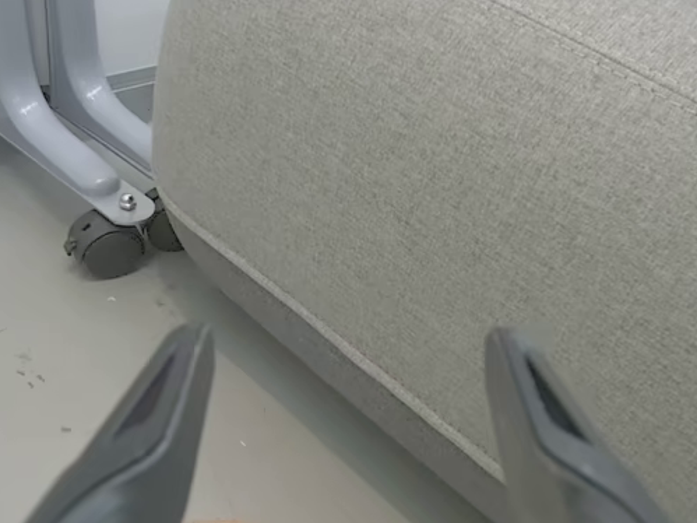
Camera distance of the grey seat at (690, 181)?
The depth is 28.2 centimetres.

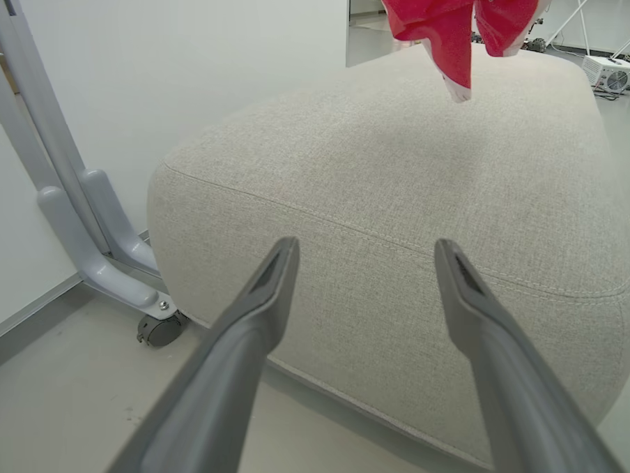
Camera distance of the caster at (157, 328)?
The depth is 57.8 centimetres.

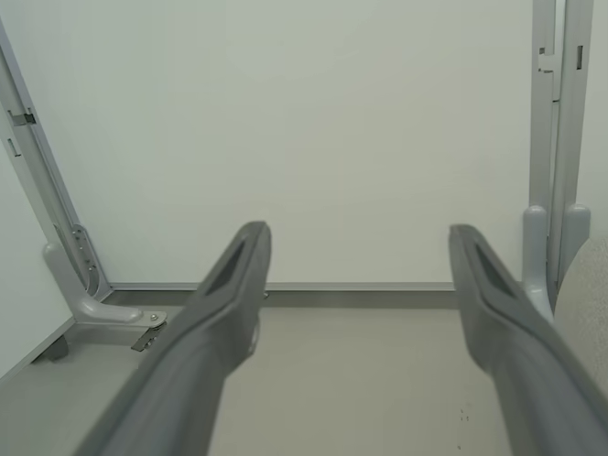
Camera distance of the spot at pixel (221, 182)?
The depth is 90.7 centimetres.

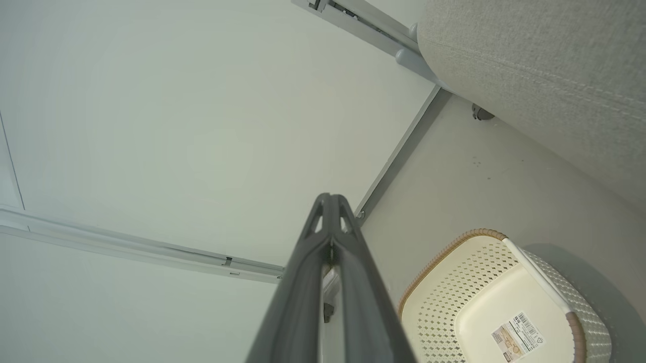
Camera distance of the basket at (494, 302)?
The depth is 47.1 centimetres.

